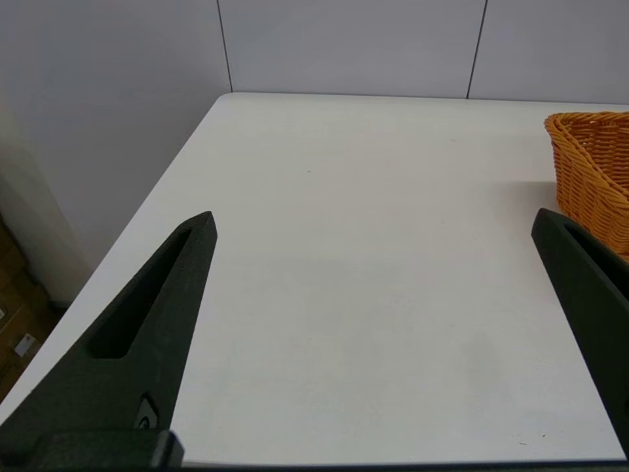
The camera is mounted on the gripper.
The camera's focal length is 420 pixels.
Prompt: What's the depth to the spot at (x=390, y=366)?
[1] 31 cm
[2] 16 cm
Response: 1

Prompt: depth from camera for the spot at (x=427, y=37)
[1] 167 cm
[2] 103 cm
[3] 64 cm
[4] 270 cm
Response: 3

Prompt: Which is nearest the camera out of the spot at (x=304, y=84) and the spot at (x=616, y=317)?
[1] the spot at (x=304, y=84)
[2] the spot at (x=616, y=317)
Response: 2

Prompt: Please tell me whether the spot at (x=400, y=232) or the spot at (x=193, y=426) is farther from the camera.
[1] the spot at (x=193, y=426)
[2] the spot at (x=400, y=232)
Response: 2

